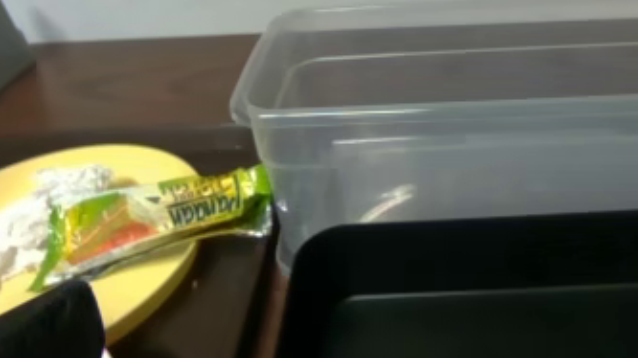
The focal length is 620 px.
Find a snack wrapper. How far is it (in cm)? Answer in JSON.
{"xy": [129, 221], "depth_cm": 33.6}
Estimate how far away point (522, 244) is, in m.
0.303
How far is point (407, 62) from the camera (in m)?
0.400
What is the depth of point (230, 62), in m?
0.578
